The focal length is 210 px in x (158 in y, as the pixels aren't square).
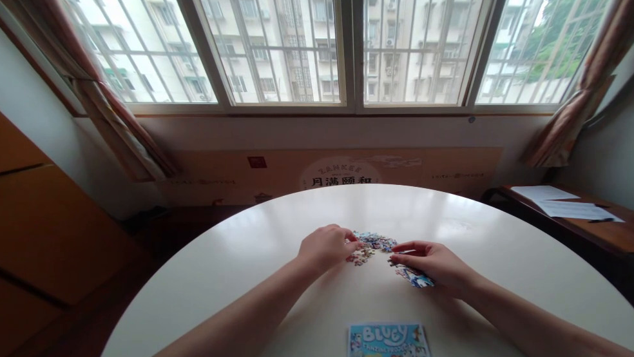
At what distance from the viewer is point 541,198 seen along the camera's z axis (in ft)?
3.073

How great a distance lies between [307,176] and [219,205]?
771 millimetres

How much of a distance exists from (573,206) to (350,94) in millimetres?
1497

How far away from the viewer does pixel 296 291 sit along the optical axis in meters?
0.264

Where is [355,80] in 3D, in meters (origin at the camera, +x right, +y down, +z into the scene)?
(0.227, -0.724, 1.226)

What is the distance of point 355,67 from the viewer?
118.8 cm

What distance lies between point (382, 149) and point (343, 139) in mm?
276

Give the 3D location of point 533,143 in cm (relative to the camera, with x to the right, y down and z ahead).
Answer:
(149.8, -33.8, 118.2)

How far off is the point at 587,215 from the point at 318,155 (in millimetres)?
1541

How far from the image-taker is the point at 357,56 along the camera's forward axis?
1161mm

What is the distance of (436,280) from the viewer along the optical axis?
0.797ft

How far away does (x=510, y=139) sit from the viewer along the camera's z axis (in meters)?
1.248

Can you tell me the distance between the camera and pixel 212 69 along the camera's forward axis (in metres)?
1.279

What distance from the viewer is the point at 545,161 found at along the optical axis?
112.1 cm

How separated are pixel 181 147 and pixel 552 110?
240.8cm

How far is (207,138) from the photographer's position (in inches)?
58.42

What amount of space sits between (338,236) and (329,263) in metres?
0.059

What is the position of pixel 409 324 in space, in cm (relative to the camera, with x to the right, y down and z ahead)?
(11.9, 25.7, 22.7)
